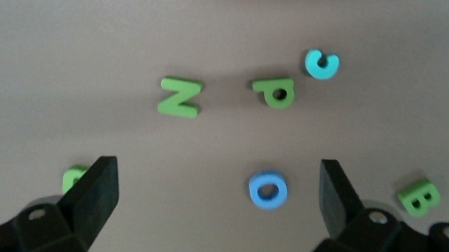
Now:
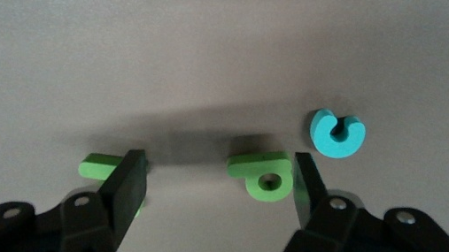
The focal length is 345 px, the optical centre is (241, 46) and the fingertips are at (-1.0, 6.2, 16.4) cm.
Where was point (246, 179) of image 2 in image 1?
[264, 92]
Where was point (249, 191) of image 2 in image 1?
[266, 100]
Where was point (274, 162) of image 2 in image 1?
[282, 80]
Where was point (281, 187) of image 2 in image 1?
[286, 98]
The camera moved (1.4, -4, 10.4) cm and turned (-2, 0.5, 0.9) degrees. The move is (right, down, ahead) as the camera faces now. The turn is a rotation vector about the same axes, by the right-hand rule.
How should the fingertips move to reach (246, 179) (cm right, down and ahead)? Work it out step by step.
Match in image 1: (264, 92)
Lens distortion: small
With the camera's turn undone = (264, 92) rotated by (2, -0.5, -0.9) degrees = (262, 79)
Shift in y = 79 − 179 = -100 px
Pixels from centre = 79 − 46 = 33 px
Depth = (focal length × move down − pixels from centre × move ahead) / shift = (345 × (-4) − 33 × 10.4) / (-100) = (-1380 − 343.2) / (-100) = -1723.2 / (-100) = 17.2 cm
Right of the camera = (x − centre x) × depth / focal length = (246 − 241) × 17.2 / 345 = 0.2 cm
Down from the camera = (y − centre y) × depth / focal length = (179 − 46) × 17.2 / 345 = 6.6 cm
Offset = (right, down, depth) − fingertips = (0.2, 6.6, 17.2) − (-1.0, 6.2, 16.4) = (1.2, 0.4, 0.8) cm
Between the fingers? maybe
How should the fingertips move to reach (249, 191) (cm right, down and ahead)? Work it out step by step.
Match in image 1: (266, 100)
Lens distortion: small
With the camera's turn undone = (266, 100) rotated by (2, -0.5, -0.9) degrees = (264, 87)
Shift in y = 87 − 191 = -104 px
Pixels from centre = 87 − 46 = 41 px
Depth = (focal length × move down − pixels from centre × move ahead) / shift = (345 × (-4) − 41 × 10.4) / (-104) = (-1380 − 426.4) / (-104) = -1806.4 / (-104) = 17.4 cm
Right of the camera = (x − centre x) × depth / focal length = (249 − 241) × 17.4 / 345 = 0.4 cm
Down from the camera = (y − centre y) × depth / focal length = (191 − 46) × 17.4 / 345 = 7.3 cm
Offset = (right, down, depth) − fingertips = (0.4, 7.3, 17.4) − (-1.0, 6.2, 16.4) = (1.4, 1.1, 1.0) cm
Between the fingers? maybe
